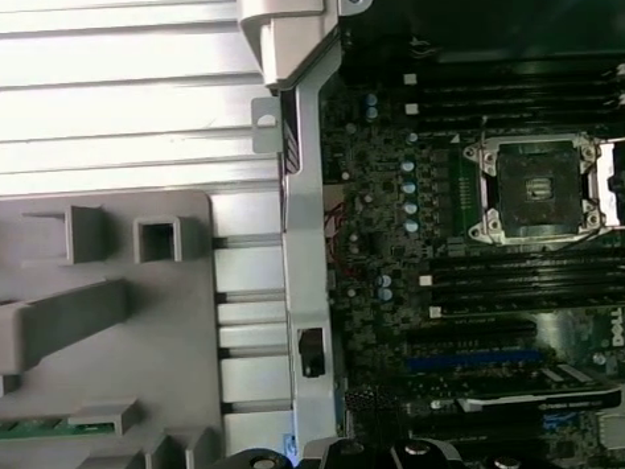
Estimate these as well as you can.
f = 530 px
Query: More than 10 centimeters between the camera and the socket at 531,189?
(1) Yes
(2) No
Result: 1
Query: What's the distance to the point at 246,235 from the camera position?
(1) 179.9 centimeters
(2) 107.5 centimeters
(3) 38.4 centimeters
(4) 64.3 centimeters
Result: 3
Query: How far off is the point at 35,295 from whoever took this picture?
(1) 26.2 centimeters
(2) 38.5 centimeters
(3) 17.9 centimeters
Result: 2
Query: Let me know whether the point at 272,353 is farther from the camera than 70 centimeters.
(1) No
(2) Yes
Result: 1
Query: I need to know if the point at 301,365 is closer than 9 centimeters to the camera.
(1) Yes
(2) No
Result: 2
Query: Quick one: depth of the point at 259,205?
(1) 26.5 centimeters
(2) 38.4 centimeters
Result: 2
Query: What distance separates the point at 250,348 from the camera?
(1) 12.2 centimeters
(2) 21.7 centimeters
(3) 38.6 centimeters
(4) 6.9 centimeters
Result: 3
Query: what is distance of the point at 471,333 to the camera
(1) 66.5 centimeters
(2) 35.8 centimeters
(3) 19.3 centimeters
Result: 2
